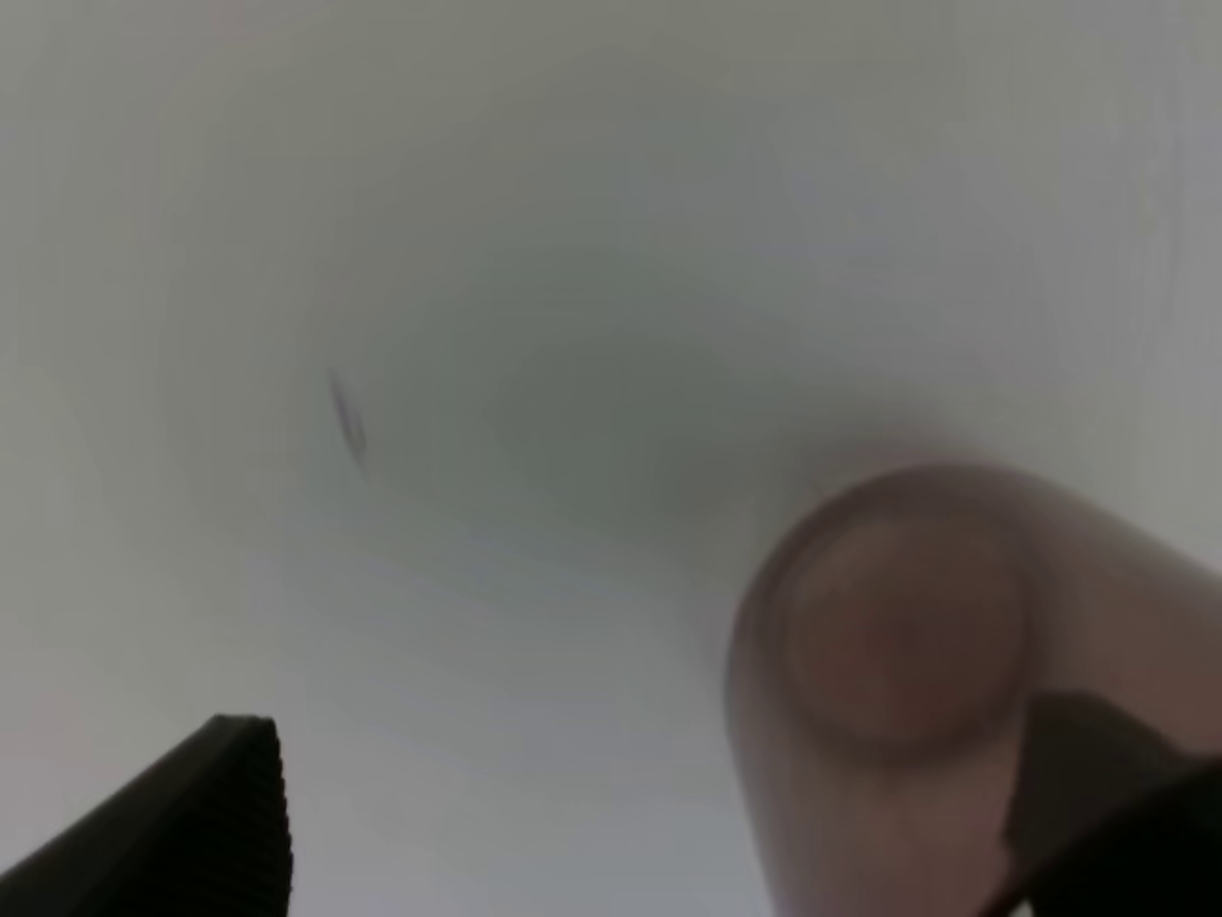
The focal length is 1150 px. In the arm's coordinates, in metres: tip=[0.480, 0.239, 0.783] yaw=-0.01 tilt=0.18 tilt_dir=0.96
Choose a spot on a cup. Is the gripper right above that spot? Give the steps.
Cup: at (898, 652)
Spot straight below the gripper: (609, 588)
Error right in the picture ≈ 0.043 m
Error up in the picture ≈ -0.012 m
Picture right, in the arm's axes = (cos(yaw), sin(yaw)) = (cos(-0.01), sin(-0.01)) = (1.000, -0.010)
Picture up, in the arm's axes = (-sin(yaw), cos(yaw)) = (0.010, 1.000)
Move = error right × picture right + error up × picture up = 0.043 × (1.000, -0.010) + (-0.012) × (0.010, 1.000) = (0.043, -0.012) m
Target = tip + move = (0.480, 0.239) + (0.043, -0.012) = (0.523, 0.227) m
Length of the move = √(0.043² + (-0.012)²) = 0.045 m
Lined up (within 0.02 m)? 0.045 ≥ 0.02, so no
